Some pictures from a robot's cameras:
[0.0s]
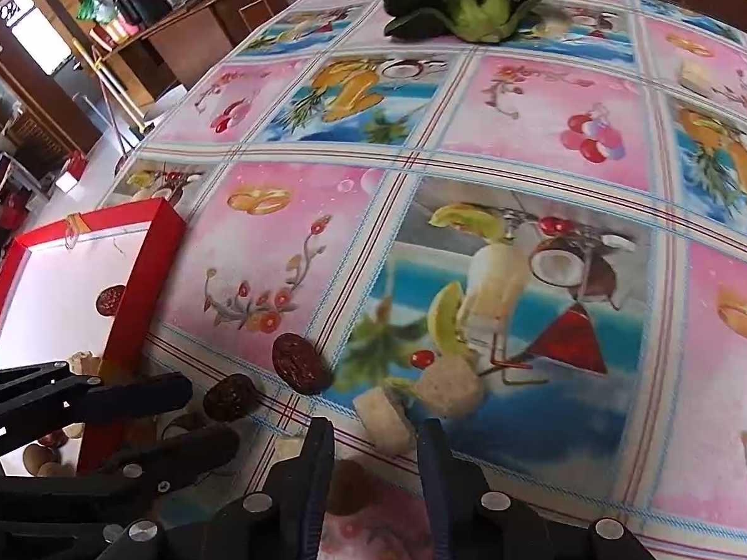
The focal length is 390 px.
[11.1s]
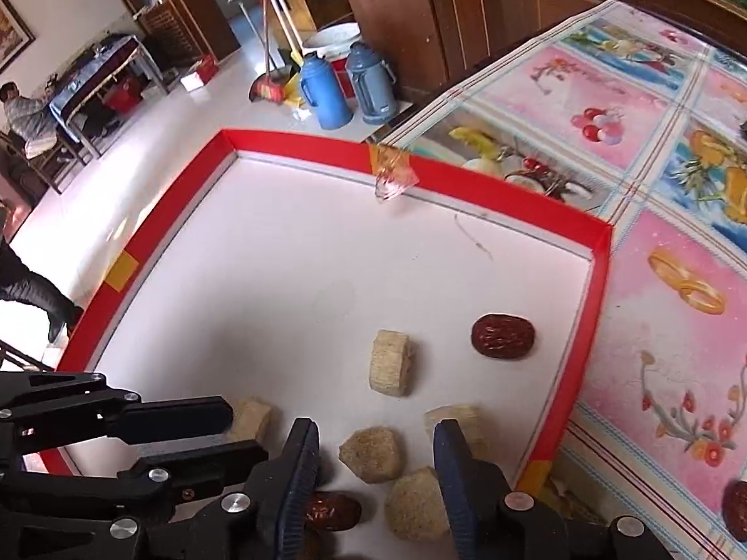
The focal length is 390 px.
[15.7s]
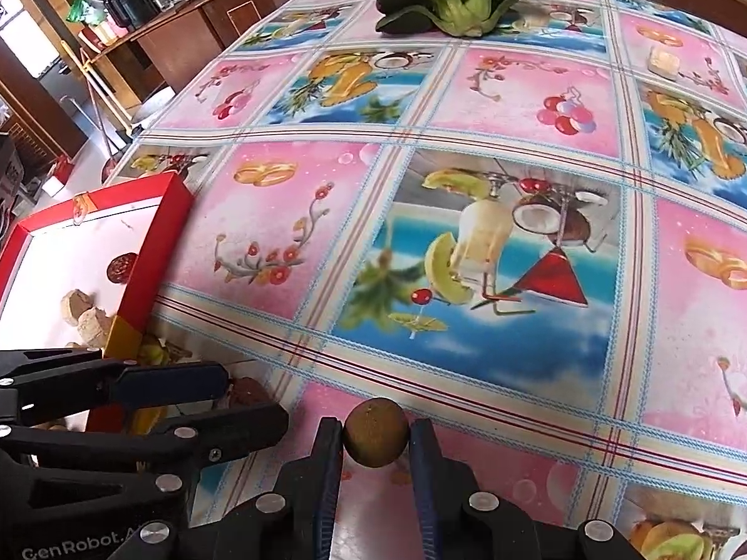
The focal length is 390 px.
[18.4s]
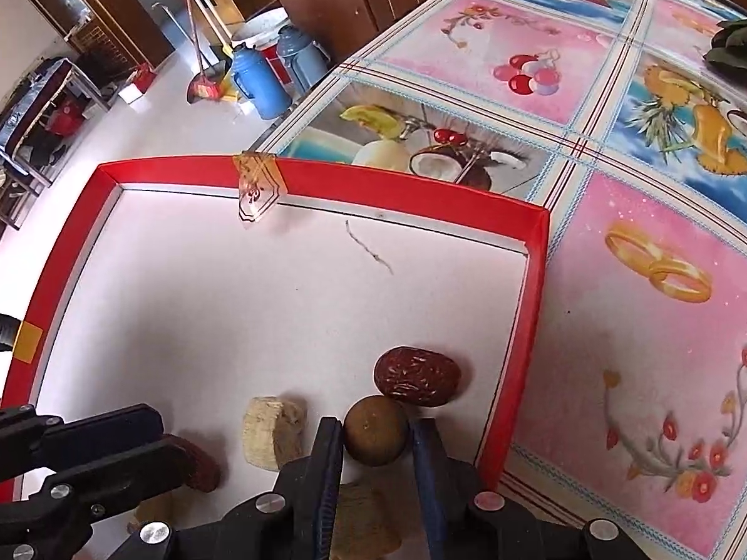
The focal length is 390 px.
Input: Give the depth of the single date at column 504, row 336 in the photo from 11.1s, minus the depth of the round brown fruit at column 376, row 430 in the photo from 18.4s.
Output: 40 mm
